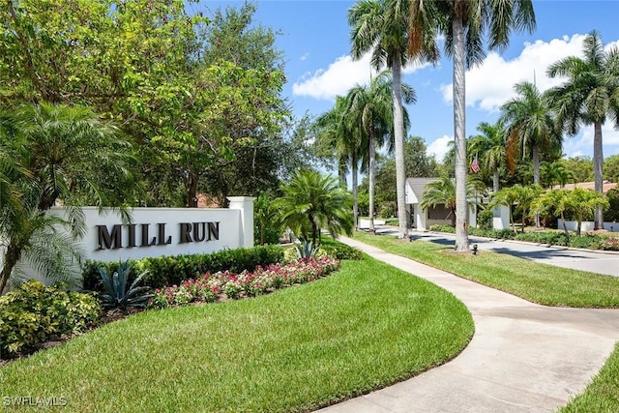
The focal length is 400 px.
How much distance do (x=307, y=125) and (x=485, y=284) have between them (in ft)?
39.0

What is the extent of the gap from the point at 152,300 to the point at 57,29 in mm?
5935

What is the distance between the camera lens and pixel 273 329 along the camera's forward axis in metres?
5.90

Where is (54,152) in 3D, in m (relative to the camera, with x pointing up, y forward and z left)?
(0.85, 6.31, 4.01)

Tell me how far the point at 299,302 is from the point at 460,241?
36.2 ft

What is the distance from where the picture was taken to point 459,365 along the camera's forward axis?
476 centimetres

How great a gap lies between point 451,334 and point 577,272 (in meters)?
8.81

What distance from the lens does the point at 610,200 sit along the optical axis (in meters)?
30.2

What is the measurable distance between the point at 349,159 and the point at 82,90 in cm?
2793

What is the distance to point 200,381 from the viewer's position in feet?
13.5

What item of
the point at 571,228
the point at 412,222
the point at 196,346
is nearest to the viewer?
the point at 196,346

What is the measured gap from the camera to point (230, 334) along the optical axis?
5668 millimetres

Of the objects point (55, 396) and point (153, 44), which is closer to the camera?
point (55, 396)

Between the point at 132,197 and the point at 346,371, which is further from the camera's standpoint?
the point at 132,197

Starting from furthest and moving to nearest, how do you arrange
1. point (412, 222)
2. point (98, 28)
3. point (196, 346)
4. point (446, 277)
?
1. point (412, 222)
2. point (446, 277)
3. point (98, 28)
4. point (196, 346)

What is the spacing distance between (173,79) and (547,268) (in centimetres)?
1247

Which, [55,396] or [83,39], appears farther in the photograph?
[83,39]

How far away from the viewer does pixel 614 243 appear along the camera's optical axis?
18938mm

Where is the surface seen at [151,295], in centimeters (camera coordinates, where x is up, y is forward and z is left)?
(-165, 743, 293)

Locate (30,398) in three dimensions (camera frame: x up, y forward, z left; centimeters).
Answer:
(-180, 378, 263)

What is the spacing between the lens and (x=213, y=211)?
10898 mm

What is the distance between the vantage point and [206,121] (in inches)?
438

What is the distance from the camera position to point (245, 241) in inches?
472
